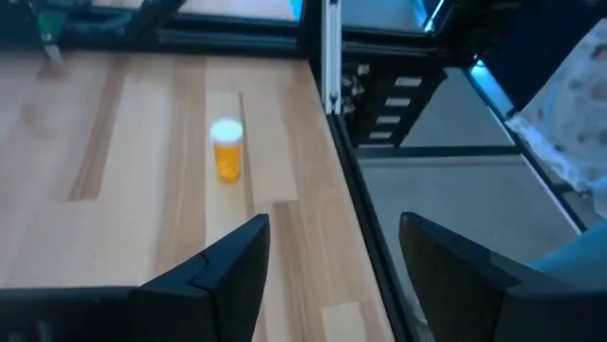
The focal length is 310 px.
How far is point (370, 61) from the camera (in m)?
0.471
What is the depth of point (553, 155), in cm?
159.9
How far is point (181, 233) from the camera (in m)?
0.264
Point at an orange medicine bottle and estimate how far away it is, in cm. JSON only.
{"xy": [226, 127], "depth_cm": 26.1}
